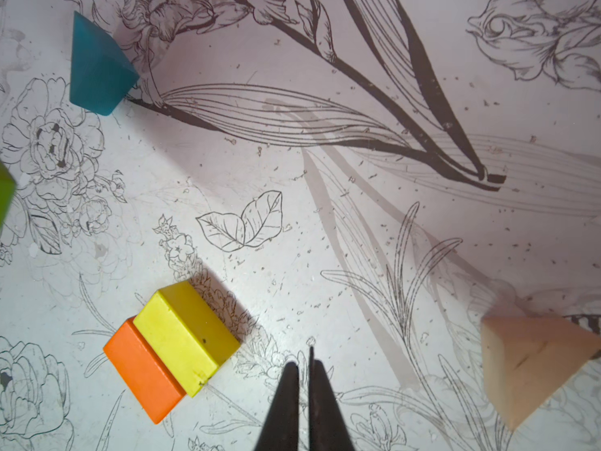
**Question:** Longest visible extent of the yellow block seen at (180,327)? Roughly is fine. Answer in a sentence.
**Answer:** Taking its longest dimension, the yellow block seen at (180,327) measures about 6 centimeters.

**Question:** The orange block seen at (145,375) is how far from the yellow block seen at (180,327)? Roughly is fine. Answer in a sentence.
**Answer:** The distance from the yellow block seen at (180,327) to the orange block seen at (145,375) is 4 centimeters.

**Question:** What's the camera depth reading for the yellow block seen at (180,327)? Roughly is fine. Answer in a sentence.
**Answer:** The depth of the yellow block seen at (180,327) is 17 centimeters.

